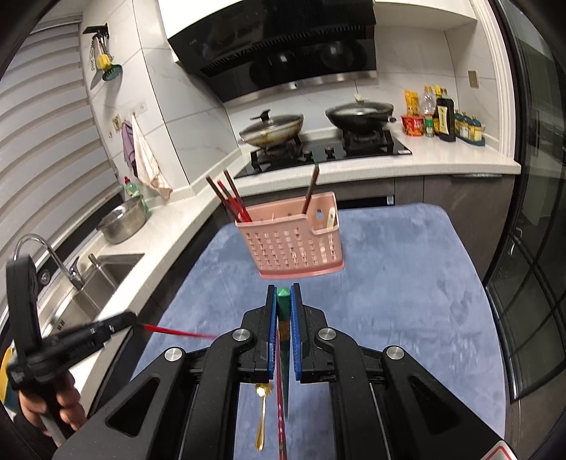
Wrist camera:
* **the spot at pixel x=103, y=193 camera depth:** 83 centimetres
* **the spot at pixel x=229, y=287 observed depth:** 48 centimetres
* **distance camera to the spot at pixel x=419, y=223:** 47 centimetres
* **Euclidean distance the spot at pixel x=419, y=223 to the spot at pixel x=353, y=240:** 18 centimetres
* **measured depth of the spot at pixel x=353, y=240:** 50 centimetres
* **depth of the spot at pixel x=179, y=136:** 80 centimetres
* **more distant: the spot at pixel x=253, y=300 or the spot at pixel x=218, y=116:** the spot at pixel x=218, y=116
* **line length the spot at pixel x=179, y=136 to the spot at pixel x=229, y=287:** 72 centimetres
